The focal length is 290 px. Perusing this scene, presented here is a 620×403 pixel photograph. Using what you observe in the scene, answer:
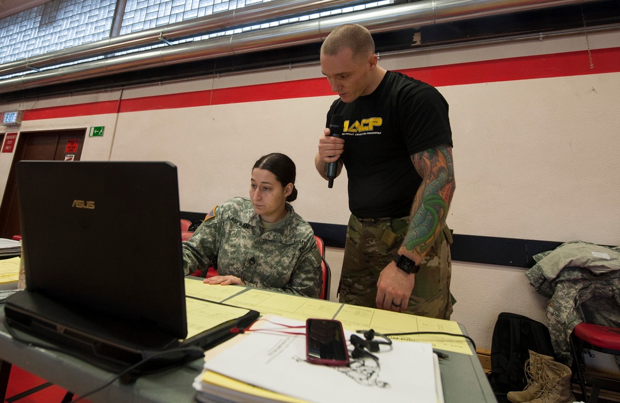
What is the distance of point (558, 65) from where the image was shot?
210 cm

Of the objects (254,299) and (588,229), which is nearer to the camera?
(254,299)

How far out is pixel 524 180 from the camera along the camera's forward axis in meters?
2.08

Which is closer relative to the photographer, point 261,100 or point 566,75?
point 566,75

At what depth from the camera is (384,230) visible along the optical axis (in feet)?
3.64

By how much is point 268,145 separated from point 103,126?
253cm

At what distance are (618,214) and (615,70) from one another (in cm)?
99

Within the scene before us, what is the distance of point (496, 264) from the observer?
2055 millimetres

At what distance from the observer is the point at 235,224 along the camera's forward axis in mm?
1395

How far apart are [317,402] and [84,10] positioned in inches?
243

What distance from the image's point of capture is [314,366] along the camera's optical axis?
43cm

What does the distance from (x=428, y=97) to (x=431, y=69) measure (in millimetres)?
1686

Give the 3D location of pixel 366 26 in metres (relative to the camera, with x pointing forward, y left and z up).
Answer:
(2.31, -0.45, 1.39)

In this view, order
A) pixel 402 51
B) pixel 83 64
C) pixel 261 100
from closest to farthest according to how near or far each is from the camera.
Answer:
pixel 402 51 → pixel 261 100 → pixel 83 64

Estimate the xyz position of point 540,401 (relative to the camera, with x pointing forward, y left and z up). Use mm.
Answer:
(1569, -1247, -1080)

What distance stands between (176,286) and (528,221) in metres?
2.36

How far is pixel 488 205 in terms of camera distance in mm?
2131

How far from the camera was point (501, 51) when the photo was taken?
2.23 metres

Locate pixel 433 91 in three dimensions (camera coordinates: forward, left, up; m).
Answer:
(1.03, -0.44, 0.39)

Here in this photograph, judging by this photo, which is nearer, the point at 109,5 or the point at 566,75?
the point at 566,75

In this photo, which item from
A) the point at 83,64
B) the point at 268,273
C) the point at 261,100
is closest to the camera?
the point at 268,273

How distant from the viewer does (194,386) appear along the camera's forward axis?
38 cm

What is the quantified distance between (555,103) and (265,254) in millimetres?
2307
